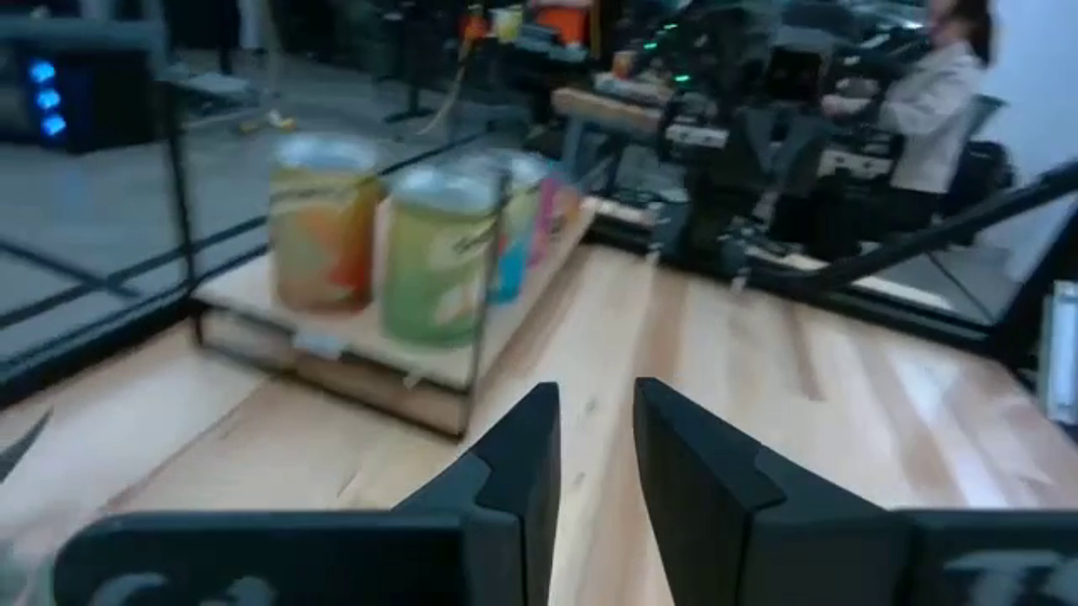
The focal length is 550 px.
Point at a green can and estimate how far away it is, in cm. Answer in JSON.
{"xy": [443, 201], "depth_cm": 30.7}
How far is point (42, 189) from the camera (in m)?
2.208
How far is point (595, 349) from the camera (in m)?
0.482
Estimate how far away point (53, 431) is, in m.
0.293
